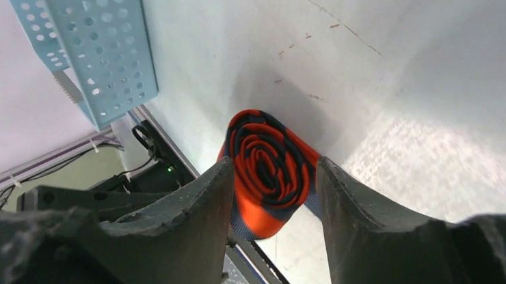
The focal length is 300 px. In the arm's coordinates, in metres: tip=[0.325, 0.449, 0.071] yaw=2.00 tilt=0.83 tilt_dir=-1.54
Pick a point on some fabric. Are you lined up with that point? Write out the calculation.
Fabric: at (273, 156)
Going straight down, the gripper lands at: (336, 120)
Offset right in the picture ≈ -0.033 m
Offset up in the picture ≈ -0.033 m
Picture right, in the arm's axes = (cos(yaw), sin(yaw)) = (cos(2.00), sin(2.00)) = (-0.416, 0.909)
Picture up, in the arm's axes = (-sin(yaw), cos(yaw)) = (-0.909, -0.416)
Move = offset right × picture right + offset up × picture up = -0.033 × (-0.416, 0.909) + (-0.033) × (-0.909, -0.416) = (0.044, -0.016) m
Goal = tip + move = (0.325, 0.449) + (0.044, -0.016) = (0.369, 0.433) m
Distance to move = √(0.044² + (-0.016)²) = 0.047 m
Lined up (within 0.02 m)? 0.047 ≥ 0.02, so no
